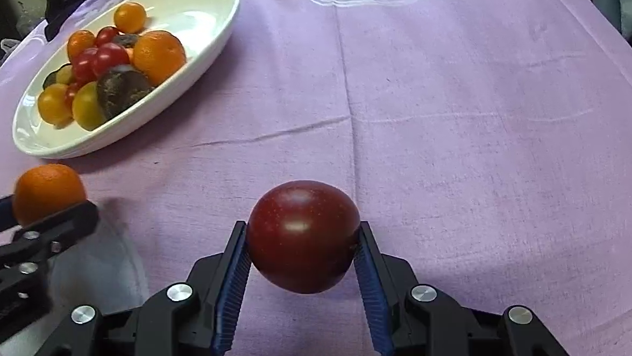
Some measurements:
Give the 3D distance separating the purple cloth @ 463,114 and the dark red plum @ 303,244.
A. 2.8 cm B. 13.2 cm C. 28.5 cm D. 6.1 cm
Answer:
B. 13.2 cm
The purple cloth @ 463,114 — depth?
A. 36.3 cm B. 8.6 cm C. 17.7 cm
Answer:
C. 17.7 cm
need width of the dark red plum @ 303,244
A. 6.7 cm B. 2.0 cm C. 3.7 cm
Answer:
C. 3.7 cm
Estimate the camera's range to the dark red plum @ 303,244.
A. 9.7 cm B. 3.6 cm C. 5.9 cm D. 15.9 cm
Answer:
A. 9.7 cm
